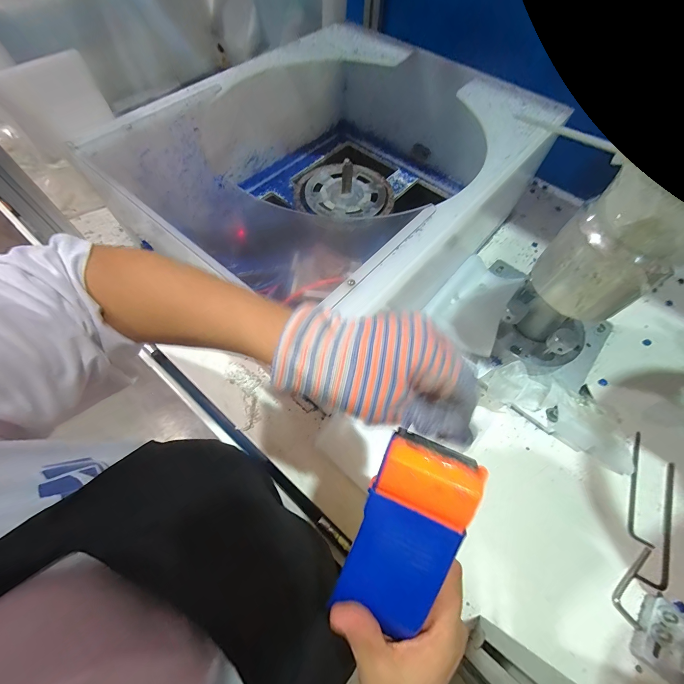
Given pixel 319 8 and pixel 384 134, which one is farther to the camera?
pixel 384 134

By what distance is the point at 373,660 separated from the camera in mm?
199

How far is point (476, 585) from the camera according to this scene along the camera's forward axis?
36.4 centimetres

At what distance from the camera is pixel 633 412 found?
1.475ft

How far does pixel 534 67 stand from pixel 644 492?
2.748ft

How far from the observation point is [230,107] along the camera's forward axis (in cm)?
50.0

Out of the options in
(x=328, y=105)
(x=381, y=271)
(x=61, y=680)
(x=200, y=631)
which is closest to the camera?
(x=61, y=680)

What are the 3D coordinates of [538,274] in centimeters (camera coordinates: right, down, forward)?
(24.1, -8.4, 38.8)

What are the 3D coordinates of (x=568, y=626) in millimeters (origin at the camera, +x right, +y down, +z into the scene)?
(245, 308, 342)

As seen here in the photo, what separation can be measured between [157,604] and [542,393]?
0.464 m

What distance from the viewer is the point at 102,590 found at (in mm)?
169

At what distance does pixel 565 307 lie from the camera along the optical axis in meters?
0.364

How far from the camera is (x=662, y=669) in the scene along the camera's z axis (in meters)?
0.317

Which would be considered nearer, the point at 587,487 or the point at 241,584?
the point at 241,584

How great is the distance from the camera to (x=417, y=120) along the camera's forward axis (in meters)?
0.630

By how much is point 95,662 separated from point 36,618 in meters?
0.035

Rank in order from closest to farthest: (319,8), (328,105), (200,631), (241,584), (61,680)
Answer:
1. (61,680)
2. (200,631)
3. (241,584)
4. (319,8)
5. (328,105)

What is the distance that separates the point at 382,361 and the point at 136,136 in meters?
0.463

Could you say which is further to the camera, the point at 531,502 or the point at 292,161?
the point at 292,161

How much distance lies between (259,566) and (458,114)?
0.728 m

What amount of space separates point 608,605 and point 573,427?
191 millimetres

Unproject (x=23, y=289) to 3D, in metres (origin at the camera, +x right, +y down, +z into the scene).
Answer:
(-0.198, -0.033, 0.196)

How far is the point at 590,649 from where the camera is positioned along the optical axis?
33.0 cm
